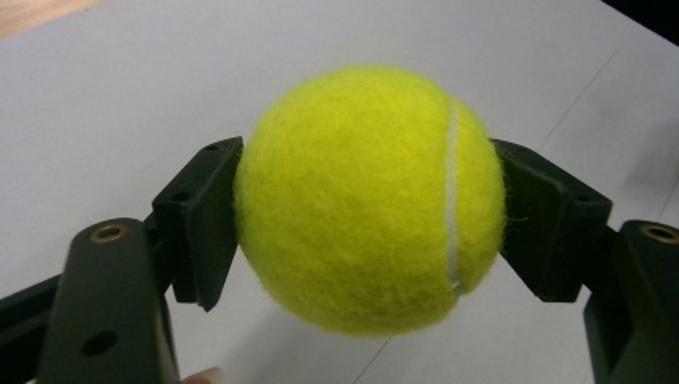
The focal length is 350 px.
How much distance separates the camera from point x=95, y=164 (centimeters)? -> 19 cm
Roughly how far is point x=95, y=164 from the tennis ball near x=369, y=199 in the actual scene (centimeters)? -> 18 cm
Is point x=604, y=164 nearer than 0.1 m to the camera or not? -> no
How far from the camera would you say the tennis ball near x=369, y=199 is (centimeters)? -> 7 cm
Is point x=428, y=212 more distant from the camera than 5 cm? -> yes
